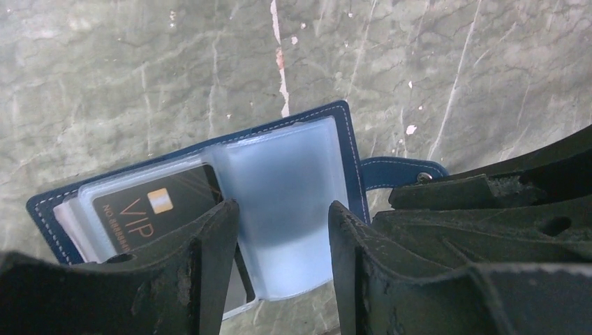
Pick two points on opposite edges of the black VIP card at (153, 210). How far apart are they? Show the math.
Physical span: about 5.4 cm
Edge pixels: (104, 227), (219, 188)
Span in the image = sqrt((219 - 104)^2 + (227 - 188)^2) = 121 px
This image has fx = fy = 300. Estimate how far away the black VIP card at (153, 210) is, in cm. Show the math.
Distance from the camera = focal length * physical span / span in the image = 300 * 5.4 / 121 = 13.4 cm
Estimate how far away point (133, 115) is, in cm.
13.8
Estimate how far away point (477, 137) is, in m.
0.22
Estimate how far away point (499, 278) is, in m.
0.03
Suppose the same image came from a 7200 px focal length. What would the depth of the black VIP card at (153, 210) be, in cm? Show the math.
Distance from the camera = focal length * physical span / span in the image = 7200 * 5.4 / 121 = 321.3 cm
